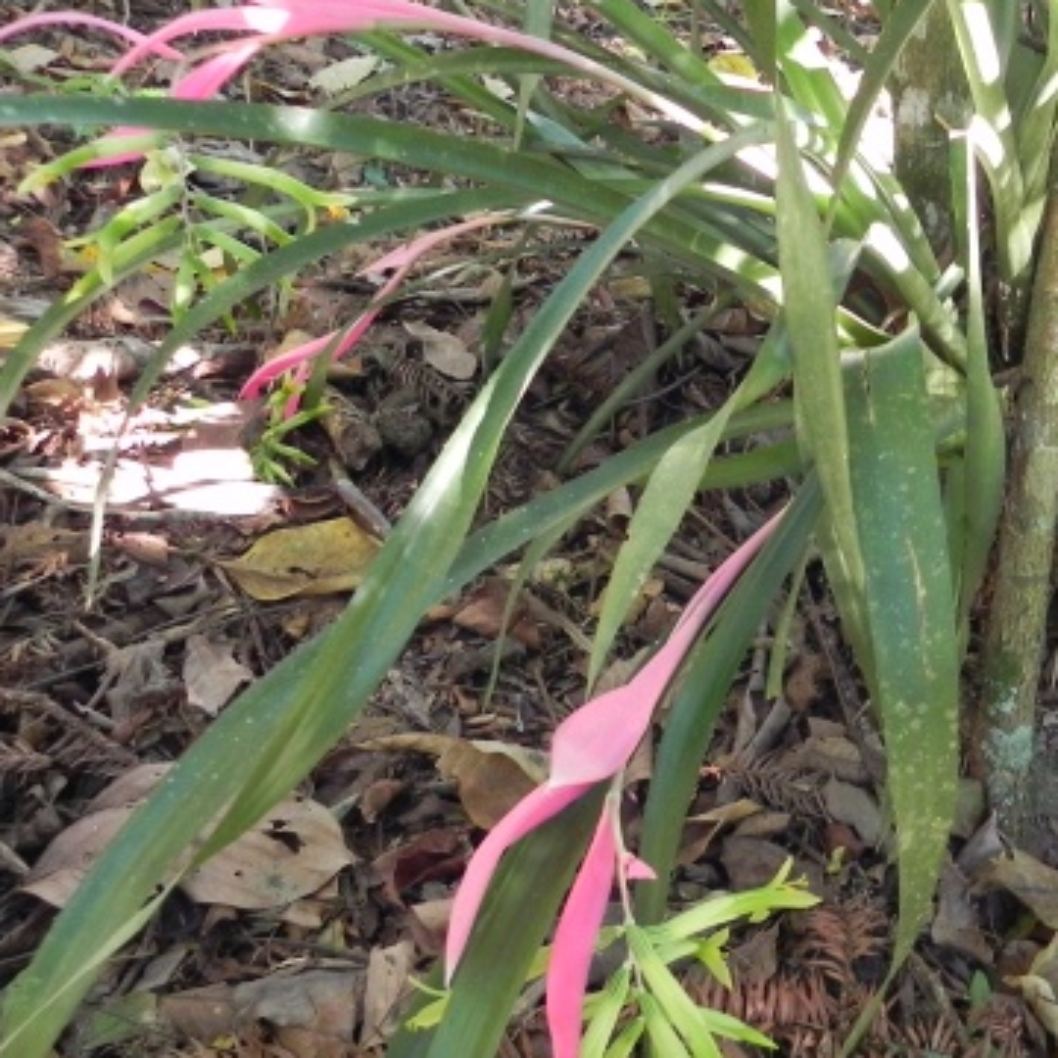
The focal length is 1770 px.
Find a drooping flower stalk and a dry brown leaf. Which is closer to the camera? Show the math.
Drooping flower stalk: at (606, 856), depth ≈ 74.6 cm
Dry brown leaf: at (224, 874), depth ≈ 113.1 cm
Compare the depths: 74.6 < 113.1
Answer: drooping flower stalk
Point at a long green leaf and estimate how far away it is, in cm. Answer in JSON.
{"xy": [289, 709], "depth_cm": 77.1}
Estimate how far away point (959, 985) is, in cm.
113.7
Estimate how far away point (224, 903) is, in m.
1.118
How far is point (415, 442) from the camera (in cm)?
145.7
